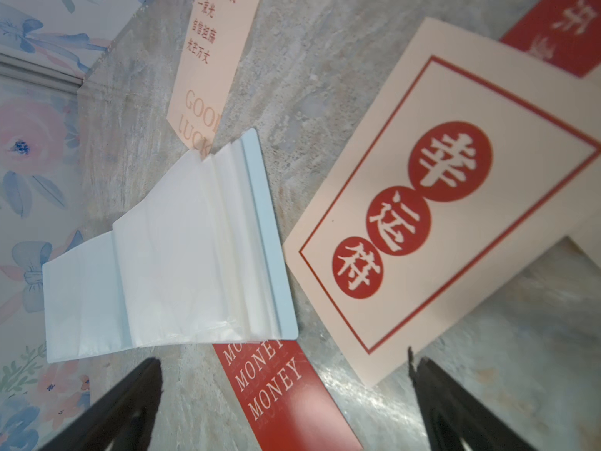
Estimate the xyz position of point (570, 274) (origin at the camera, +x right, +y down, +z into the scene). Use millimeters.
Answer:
(98, 16, 97)

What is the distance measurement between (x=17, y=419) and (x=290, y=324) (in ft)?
2.452

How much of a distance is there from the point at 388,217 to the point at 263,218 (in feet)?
0.311

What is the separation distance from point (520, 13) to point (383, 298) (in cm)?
12.5

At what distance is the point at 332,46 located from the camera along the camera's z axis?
0.500 feet

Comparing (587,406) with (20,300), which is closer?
(587,406)

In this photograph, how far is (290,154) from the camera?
0.176m

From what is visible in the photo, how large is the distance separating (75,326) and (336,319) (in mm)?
406

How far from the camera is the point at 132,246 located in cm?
31.3

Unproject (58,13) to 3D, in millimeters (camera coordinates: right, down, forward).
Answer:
(-352, -289, 364)

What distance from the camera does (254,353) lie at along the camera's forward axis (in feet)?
0.674

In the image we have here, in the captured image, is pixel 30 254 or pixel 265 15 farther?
pixel 30 254

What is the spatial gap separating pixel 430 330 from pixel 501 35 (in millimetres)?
121

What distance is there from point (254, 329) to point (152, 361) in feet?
0.363

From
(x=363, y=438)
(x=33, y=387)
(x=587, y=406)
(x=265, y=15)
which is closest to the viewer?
(x=587, y=406)

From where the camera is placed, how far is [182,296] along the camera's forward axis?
10.00 inches

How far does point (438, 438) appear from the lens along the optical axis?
0.270 feet

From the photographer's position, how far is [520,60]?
10.2cm

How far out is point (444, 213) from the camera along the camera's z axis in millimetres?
120

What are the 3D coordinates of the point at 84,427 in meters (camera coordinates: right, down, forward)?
(-0.054, 0.047, 0.063)

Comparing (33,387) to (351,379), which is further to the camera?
(33,387)

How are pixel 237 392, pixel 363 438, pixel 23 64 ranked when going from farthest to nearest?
pixel 23 64 → pixel 237 392 → pixel 363 438

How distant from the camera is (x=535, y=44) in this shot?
0.324 feet
